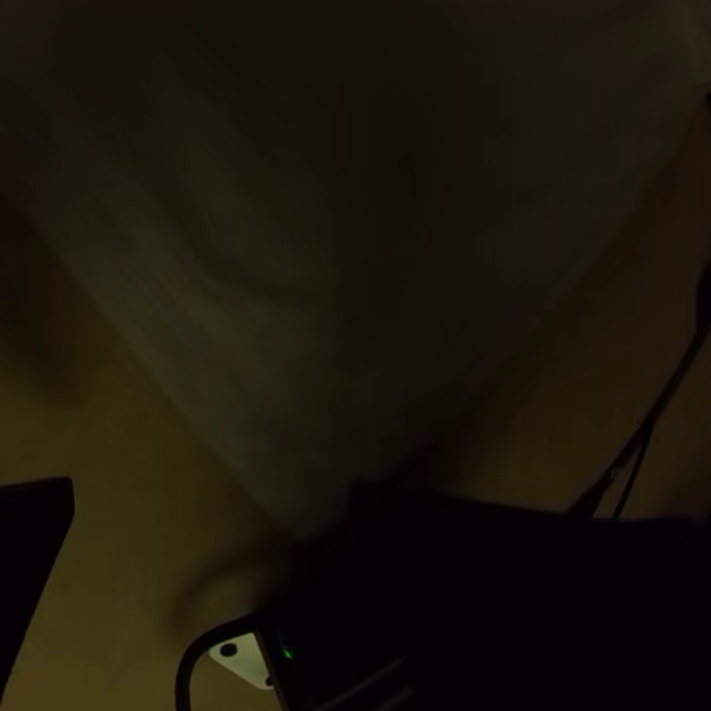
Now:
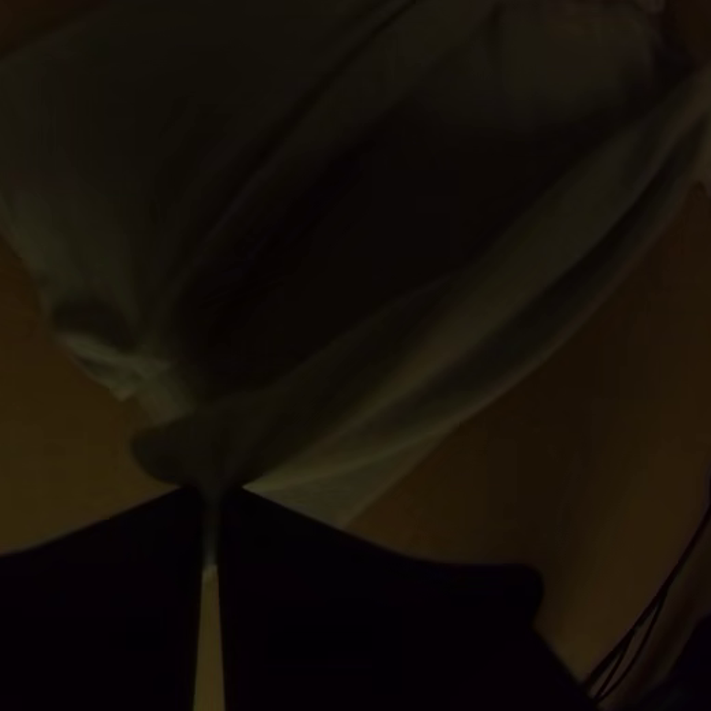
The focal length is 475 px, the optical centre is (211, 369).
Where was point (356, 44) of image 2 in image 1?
out of view
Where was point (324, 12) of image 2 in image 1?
out of view
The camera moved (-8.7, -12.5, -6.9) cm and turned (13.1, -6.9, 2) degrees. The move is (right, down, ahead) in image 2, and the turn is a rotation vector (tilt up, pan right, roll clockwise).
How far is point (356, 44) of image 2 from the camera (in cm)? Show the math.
Same point in image 1: out of view, so can't triangulate
Depth by eye ≈ 15.2 cm
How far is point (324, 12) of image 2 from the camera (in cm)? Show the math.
Same point in image 1: out of view, so can't triangulate
Depth by eye ≈ 14.9 cm
